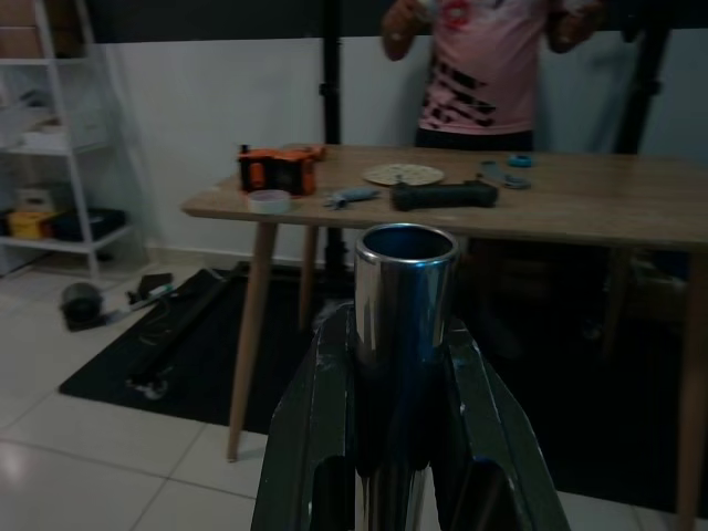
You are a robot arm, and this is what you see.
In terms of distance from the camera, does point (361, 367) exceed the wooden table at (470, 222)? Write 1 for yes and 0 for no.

0

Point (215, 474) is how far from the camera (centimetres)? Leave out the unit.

107.5

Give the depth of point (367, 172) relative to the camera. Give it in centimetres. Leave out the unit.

101.2

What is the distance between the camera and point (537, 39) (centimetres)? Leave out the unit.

110.4

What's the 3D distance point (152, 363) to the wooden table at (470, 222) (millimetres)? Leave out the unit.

954

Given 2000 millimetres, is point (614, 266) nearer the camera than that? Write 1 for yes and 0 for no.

1

